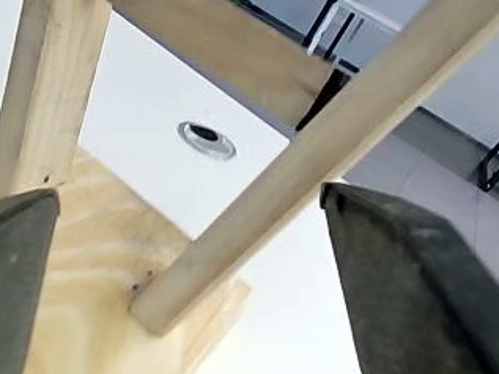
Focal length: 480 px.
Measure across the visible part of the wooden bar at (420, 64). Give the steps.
Physical span ≈ 1.7 cm
Edges: (395, 39), (439, 83)
Span in pixels = √((439 - 395)² + (83 - 39)²) = 62 px
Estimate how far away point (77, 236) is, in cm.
22.2
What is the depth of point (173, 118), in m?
0.388
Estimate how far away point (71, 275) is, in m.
0.204
